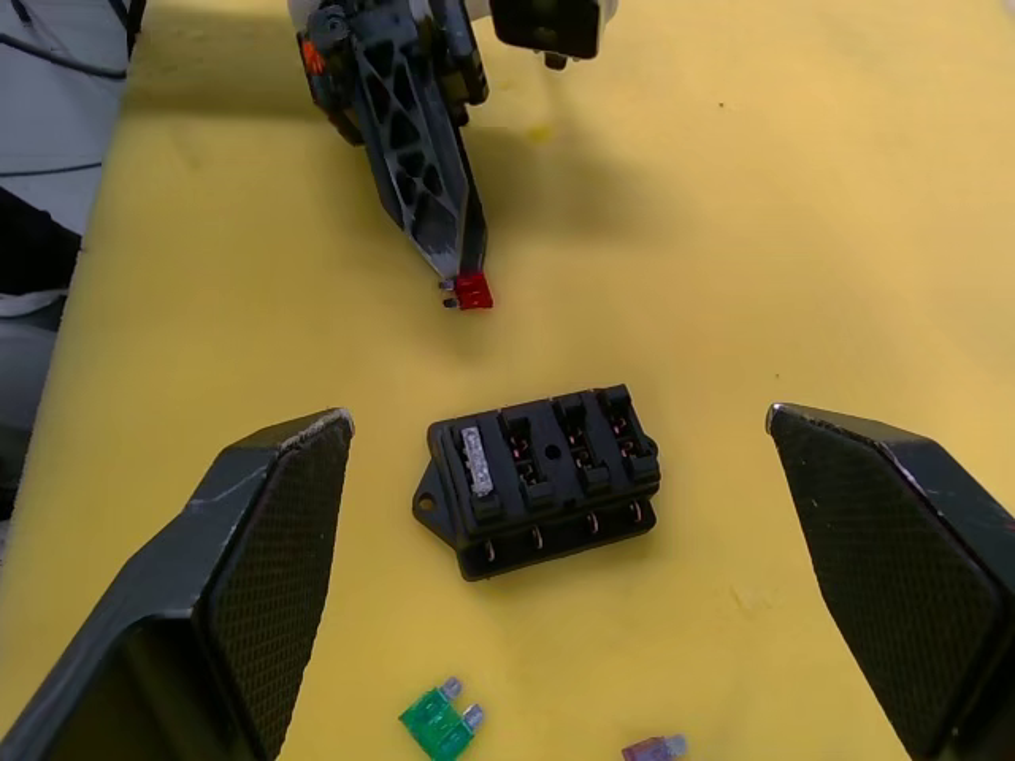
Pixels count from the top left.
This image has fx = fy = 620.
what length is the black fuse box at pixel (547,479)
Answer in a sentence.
The physical length of the black fuse box at pixel (547,479) comes to roughly 3.0 inches.

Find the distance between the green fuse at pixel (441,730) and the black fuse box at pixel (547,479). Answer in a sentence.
Measured in 3D, the distance from the green fuse at pixel (441,730) to the black fuse box at pixel (547,479) is 2.8 inches.

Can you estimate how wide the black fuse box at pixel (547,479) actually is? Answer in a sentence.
For the black fuse box at pixel (547,479), the width is 1.8 inches.

